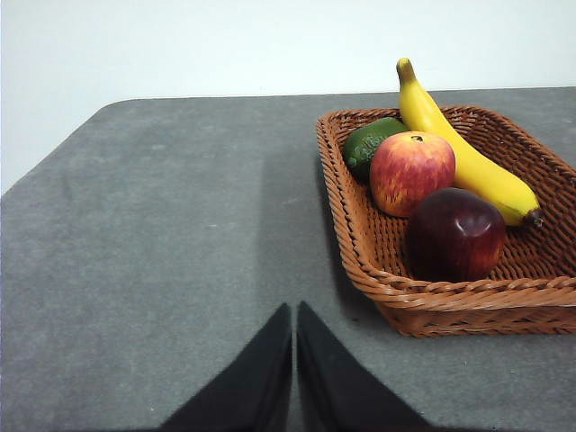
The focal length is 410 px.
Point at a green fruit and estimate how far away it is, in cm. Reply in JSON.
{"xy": [361, 146], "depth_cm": 38.6}
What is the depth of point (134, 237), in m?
0.359
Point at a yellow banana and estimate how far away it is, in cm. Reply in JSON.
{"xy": [481, 175], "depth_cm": 34.5}
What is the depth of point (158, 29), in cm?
63.8
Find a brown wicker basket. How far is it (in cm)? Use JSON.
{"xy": [526, 296], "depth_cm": 20.7}
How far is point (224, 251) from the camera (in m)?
0.340
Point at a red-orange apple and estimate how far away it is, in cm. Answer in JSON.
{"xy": [412, 164], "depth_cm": 31.9}
